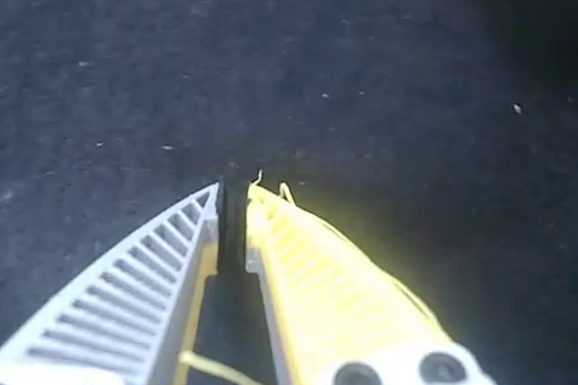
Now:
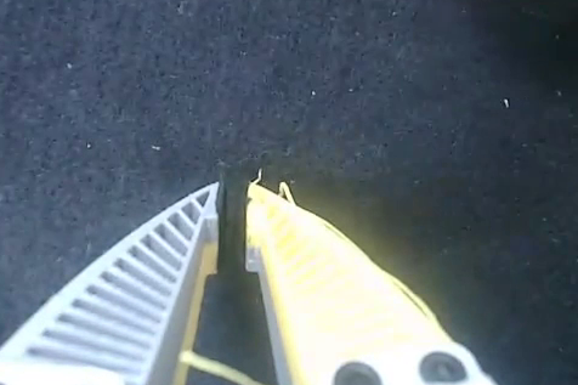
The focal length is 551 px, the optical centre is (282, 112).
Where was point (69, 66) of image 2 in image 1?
[82, 64]
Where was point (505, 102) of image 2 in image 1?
[516, 108]
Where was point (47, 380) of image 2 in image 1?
on the gripper
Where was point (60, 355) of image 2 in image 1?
on the gripper
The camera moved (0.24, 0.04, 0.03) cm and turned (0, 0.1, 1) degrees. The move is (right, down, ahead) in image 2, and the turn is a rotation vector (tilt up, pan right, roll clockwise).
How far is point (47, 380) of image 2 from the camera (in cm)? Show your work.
Same point in image 1: it moves with the camera, so can't triangulate
Estimated depth ≈ 7.0 cm
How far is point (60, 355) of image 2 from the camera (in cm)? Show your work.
Same point in image 1: it moves with the camera, so can't triangulate
Estimated depth ≈ 8.0 cm
